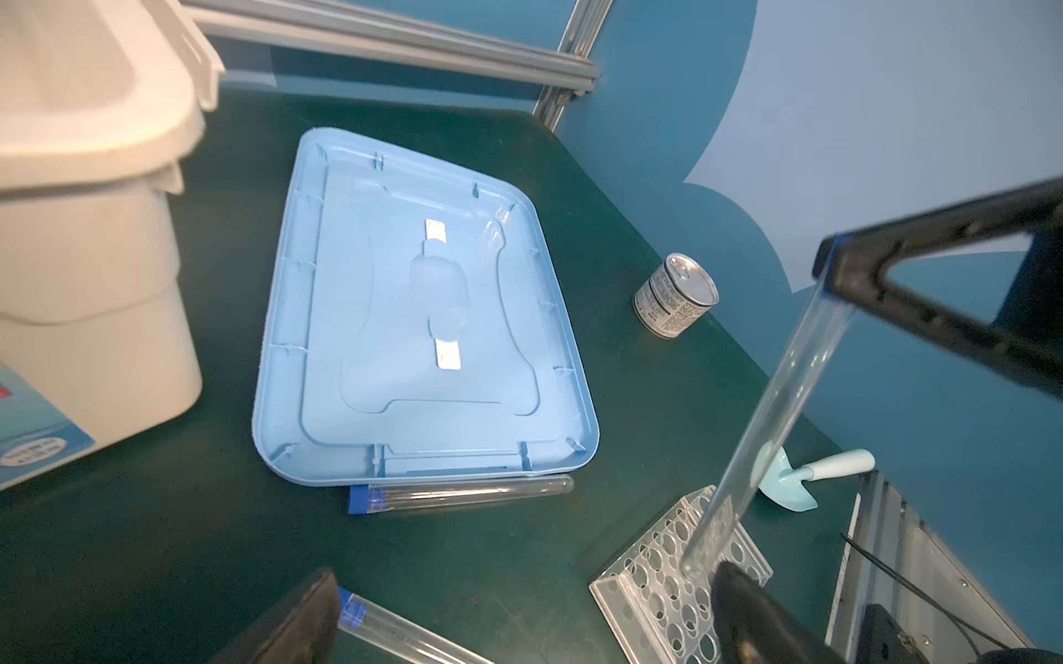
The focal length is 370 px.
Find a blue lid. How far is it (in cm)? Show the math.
Position in the image: (422, 379)
Endpoints: (270, 300), (573, 339)
Size in pixels = √((573 − 270)² + (339 − 300)²) = 305 px
Physical size ≈ 24.7 cm
Distance from the camera = focal length × physical size ÷ size in pixels = 370 × 24.7 ÷ 305 = 30.0 cm
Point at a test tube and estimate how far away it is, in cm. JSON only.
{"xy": [374, 499], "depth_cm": 22.3}
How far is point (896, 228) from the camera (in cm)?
11.4
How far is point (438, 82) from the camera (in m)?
0.482
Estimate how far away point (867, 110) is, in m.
0.411
